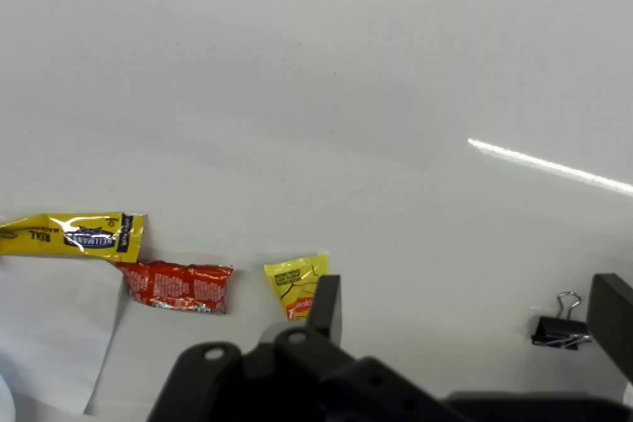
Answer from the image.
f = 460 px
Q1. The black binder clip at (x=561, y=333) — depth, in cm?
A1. 31 centimeters, roughly.

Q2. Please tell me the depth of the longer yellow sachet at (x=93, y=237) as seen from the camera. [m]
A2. Depth: 0.26 meters.

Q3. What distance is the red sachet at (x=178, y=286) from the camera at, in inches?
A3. I'd estimate 11 inches.

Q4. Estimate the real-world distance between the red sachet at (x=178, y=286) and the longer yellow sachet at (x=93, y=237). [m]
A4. Best guess: 0.05 meters.

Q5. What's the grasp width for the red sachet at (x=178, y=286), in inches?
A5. The red sachet at (x=178, y=286): about 1 inch.

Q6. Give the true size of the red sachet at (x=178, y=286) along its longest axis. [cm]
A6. About 6 centimeters, I think.

